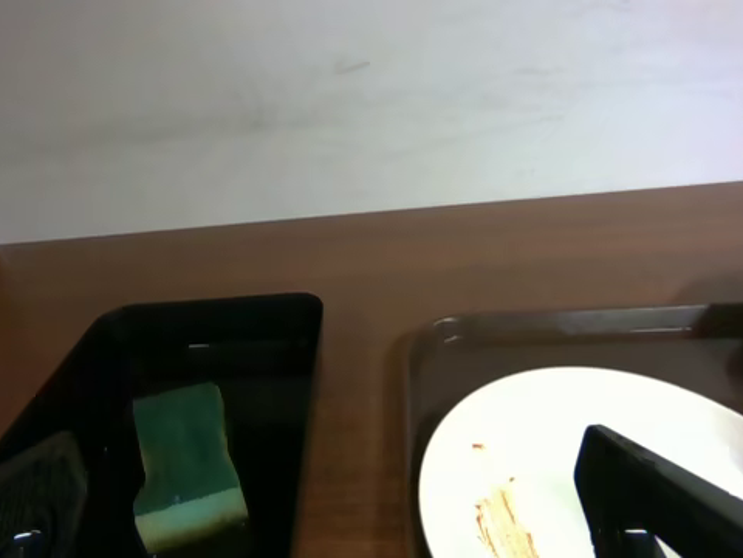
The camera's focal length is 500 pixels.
so is the dark brown rectangular tray seen at <698, 347> more than 0.2 m from the fingertips in a straight line or what? Answer: yes
Compared with the smaller black tray seen at <237, 343>, is the dark brown rectangular tray seen at <698, 347> further right or left in the photo? Answer: right
If the gripper's fingertips can travel only 0.1 m, is the green sponge seen at <189, 504> within reach? Answer: no
Would a 0.15 m advance of the gripper leave its fingertips short of the spot where they're even with the smaller black tray seen at <237, 343>? Answer: yes
Image-space vertical direction needed to move the green sponge seen at <189, 504> onto the smaller black tray seen at <237, 343>: up or down? Answer: up
